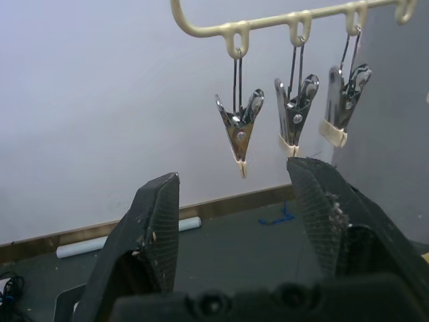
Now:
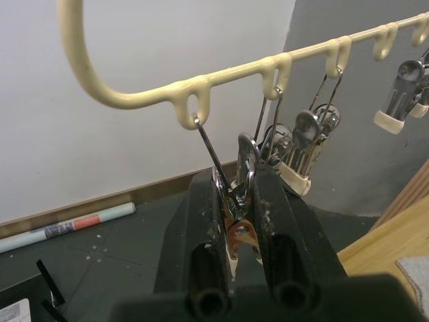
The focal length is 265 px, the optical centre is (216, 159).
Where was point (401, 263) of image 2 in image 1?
out of view
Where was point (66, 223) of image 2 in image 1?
hidden
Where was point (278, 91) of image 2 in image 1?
moved
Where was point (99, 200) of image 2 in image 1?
hidden
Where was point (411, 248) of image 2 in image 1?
out of view
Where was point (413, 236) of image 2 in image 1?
out of view
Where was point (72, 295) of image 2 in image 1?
hidden
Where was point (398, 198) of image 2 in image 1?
out of view
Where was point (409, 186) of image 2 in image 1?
out of view
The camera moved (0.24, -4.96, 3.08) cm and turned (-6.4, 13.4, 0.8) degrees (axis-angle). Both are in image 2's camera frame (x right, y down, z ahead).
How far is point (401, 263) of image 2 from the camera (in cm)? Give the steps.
In image 1: out of view, so can't triangulate
Depth ≈ 30.7 cm
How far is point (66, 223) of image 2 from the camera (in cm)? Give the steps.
In image 1: hidden, so can't triangulate
Depth ≈ 92.0 cm
